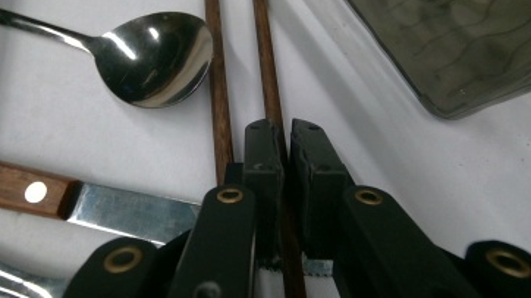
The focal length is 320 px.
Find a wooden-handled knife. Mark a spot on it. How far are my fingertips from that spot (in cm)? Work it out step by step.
Where the fingertips would meet: pixel (274, 140), depth ≈ 11.2 cm
Wooden-handled knife: pixel (5, 188), depth ≈ 9.6 cm
Forward = object depth − fingertip depth = 9.6 − 11.2 = -1.6 cm
Right of the fingertips ≈ -8.3 cm
Down from the fingertips ≈ 1.4 cm
Total distance = √(forward² + right² + down²) = √((-1.6)² + (-8.3)² + 1.4²) = 8.6 cm
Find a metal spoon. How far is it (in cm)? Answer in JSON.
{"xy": [159, 56], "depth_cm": 10.4}
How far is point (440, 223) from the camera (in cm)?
11.0
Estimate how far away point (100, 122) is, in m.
0.112
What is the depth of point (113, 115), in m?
0.113
